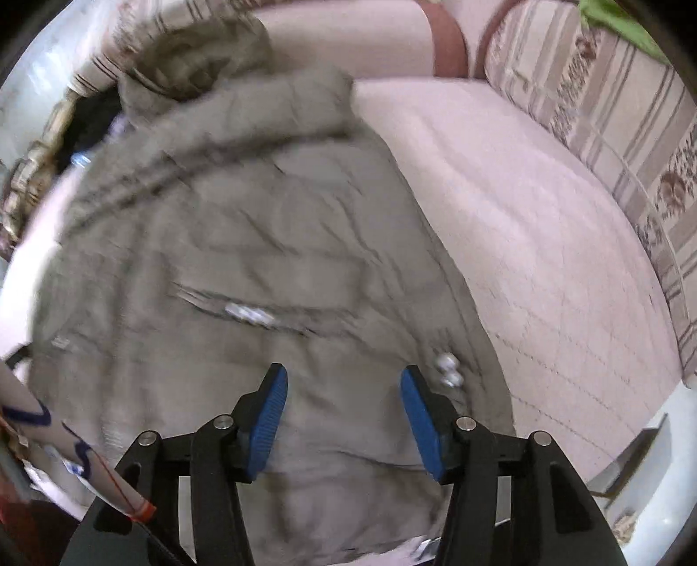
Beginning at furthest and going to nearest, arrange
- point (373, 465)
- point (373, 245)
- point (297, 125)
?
point (297, 125) → point (373, 245) → point (373, 465)

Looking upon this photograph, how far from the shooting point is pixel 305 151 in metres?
0.25

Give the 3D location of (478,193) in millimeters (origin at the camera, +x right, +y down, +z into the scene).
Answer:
(141, -98, 260)

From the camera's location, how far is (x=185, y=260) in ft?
0.64

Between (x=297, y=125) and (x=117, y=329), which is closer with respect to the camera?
(x=117, y=329)

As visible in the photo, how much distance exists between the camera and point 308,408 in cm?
13.9

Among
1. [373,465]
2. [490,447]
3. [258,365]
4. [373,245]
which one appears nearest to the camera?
[490,447]

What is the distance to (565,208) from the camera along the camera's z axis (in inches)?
9.83

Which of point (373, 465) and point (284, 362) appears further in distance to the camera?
point (284, 362)

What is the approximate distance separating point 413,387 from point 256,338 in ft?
0.35

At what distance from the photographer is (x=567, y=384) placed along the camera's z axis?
0.513 feet

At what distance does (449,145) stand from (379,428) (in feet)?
1.10

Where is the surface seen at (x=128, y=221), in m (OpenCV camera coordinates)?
(-0.260, -0.077, 0.237)

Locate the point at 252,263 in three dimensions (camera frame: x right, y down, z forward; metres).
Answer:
(-0.069, -0.015, 0.186)

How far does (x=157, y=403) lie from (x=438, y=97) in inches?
22.13

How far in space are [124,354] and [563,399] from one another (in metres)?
0.35

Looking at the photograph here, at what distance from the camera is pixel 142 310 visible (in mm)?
175

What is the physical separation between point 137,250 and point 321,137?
229 mm

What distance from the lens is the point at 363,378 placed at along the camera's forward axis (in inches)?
5.53

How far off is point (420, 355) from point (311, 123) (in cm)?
25.7

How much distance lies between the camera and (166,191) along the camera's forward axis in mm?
255

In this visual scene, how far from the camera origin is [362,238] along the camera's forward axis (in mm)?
189

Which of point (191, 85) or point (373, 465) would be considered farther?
point (191, 85)
